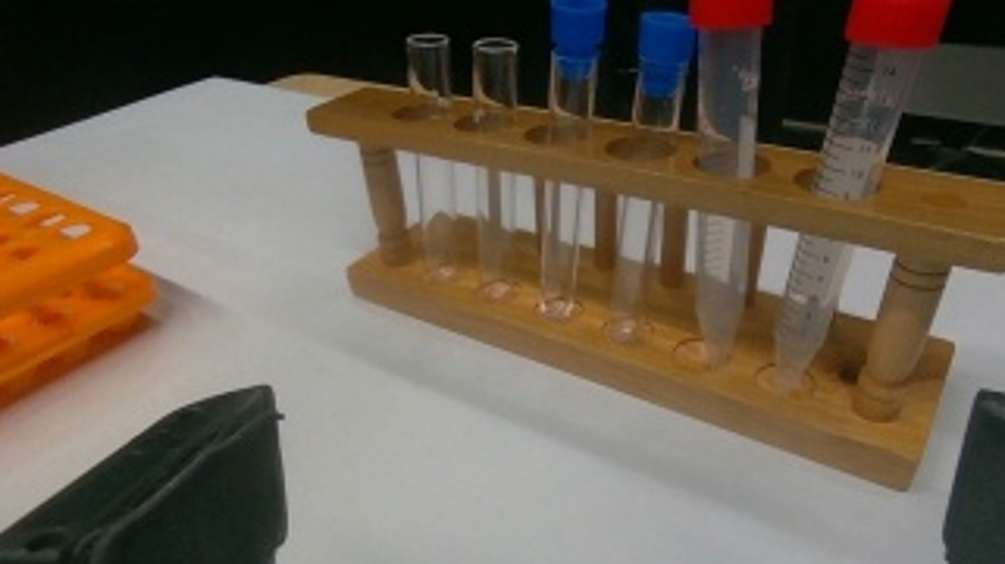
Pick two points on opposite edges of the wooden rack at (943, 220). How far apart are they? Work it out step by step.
Physical size ≈ 8.9 cm
Opposite edges: (627, 392), (670, 136)
Size in the image = √((670 - 627)² + (392 - 136)²) = 260 px
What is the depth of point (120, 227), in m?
0.28
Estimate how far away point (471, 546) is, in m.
0.20
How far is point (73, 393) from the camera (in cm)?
27.2
